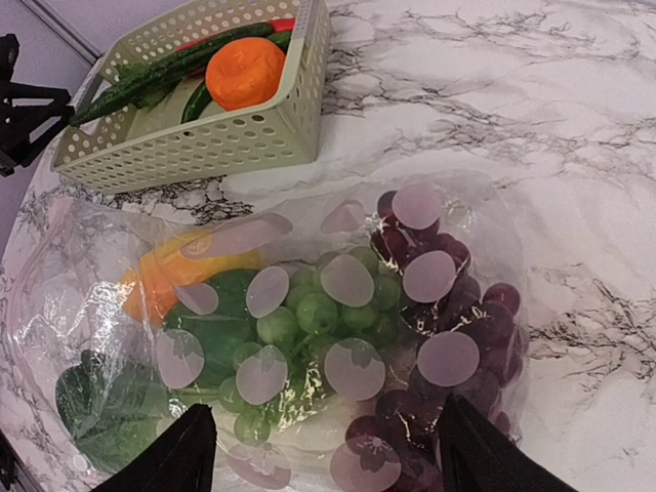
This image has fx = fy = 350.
Suppose two copies of the cucumber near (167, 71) slid sideways at the same speed in opposite directions. Which way, left or right, is the one that exits the photo last going?
Right

If you stood behind the camera looking the way it points, which hand would be on the side of the cucumber: left or right?
Left

